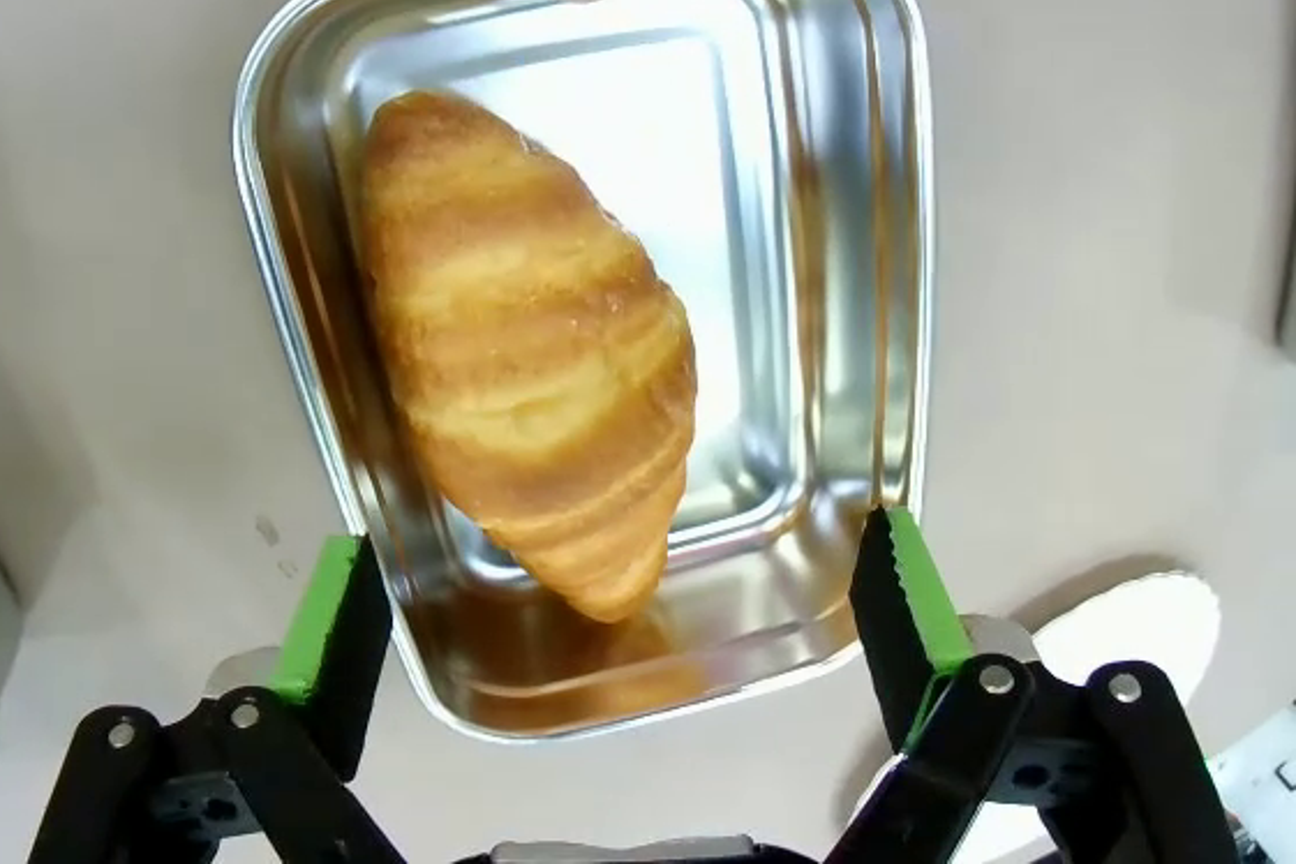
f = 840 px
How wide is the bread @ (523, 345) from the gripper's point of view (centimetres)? 6.7 centimetres or so.
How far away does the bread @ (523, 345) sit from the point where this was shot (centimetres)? That's 16.7 centimetres.
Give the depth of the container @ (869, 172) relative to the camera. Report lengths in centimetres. 16.7 centimetres or so.
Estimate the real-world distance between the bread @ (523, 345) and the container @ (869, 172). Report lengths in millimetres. I'd say 81 millimetres.
